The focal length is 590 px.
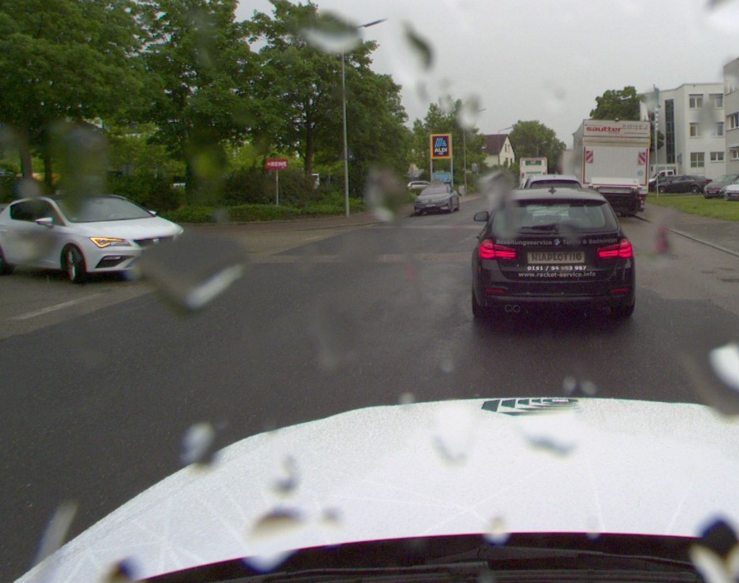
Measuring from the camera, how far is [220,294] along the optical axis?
919 cm

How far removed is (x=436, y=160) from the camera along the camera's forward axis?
220 feet

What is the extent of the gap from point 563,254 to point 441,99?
67366 millimetres

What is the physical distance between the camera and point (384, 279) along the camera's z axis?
960 cm

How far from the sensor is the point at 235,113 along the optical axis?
24732 mm

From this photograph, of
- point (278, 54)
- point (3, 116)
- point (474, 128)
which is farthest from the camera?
point (474, 128)

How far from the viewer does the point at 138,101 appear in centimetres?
2190

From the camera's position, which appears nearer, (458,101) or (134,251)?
(134,251)

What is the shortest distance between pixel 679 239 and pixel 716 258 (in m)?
3.73

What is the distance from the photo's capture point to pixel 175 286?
10.1 m

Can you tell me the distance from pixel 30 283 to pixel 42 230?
90 centimetres

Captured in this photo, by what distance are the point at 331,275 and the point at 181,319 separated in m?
3.14

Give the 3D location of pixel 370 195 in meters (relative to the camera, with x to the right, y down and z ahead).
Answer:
(0.17, -5.13, 32.64)

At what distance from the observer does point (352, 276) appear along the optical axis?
10.0m

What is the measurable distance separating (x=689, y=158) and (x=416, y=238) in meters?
63.1

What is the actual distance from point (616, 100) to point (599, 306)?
244 ft

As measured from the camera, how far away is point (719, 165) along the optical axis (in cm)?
6366

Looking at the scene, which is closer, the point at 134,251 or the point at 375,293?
the point at 375,293

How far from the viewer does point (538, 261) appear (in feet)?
18.7

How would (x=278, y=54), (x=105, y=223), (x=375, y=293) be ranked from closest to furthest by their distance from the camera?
(x=375, y=293), (x=105, y=223), (x=278, y=54)

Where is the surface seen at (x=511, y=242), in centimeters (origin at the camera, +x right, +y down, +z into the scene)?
(139, -45, 566)

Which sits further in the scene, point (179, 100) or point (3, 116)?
point (179, 100)

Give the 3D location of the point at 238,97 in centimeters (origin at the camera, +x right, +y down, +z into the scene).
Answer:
(-570, -864, 2764)
